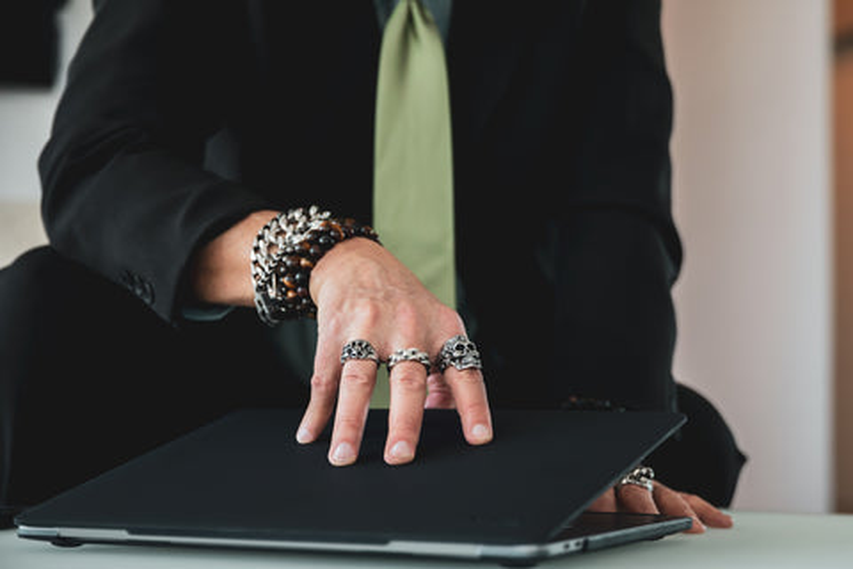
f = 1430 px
the beaded bracelet near (295, 260)–the closed laptop lid near (363, 495) distance (inches)	9.3
depth reading for the beaded bracelet near (295, 260) (inches)	35.9
camera distance the spot at pixel (230, 233) minus the closed laptop lid near (363, 495) (inches)	9.5
estimated depth of the spot at pixel (388, 203) (inches)	47.5
camera depth of the spot at pixel (438, 194) (inches)	47.7
